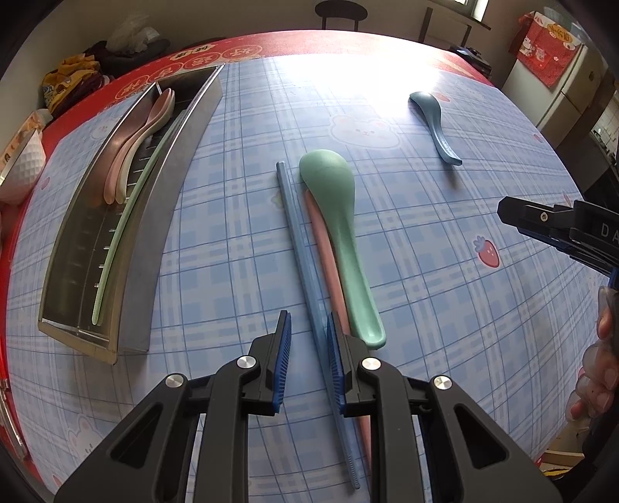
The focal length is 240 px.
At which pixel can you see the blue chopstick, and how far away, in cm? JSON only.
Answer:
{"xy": [300, 248], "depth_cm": 14.4}

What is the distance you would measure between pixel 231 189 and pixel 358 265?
10.4 centimetres

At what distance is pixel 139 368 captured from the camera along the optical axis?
0.367 ft

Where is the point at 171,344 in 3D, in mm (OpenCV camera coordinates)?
(-82, 53, 120)

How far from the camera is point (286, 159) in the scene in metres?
0.18

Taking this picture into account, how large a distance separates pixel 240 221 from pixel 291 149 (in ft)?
0.25

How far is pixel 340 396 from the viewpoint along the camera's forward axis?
0.07m

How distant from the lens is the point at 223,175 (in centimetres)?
16.9

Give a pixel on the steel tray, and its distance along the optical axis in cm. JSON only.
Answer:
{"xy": [155, 217], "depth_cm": 12.5}

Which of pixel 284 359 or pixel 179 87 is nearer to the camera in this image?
pixel 284 359

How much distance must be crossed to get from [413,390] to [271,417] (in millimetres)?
83

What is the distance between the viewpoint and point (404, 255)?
0.485ft

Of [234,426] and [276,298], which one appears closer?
[234,426]

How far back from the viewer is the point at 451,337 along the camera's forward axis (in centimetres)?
12.7

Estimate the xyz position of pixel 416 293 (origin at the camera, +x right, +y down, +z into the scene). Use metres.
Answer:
(0.069, 0.023, 0.138)

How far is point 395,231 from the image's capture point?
154mm

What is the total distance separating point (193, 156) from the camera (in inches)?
6.97

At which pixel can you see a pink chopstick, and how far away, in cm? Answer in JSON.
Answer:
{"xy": [323, 248], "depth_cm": 14.2}

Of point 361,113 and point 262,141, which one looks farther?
point 361,113

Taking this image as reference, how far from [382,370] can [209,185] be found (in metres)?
0.17
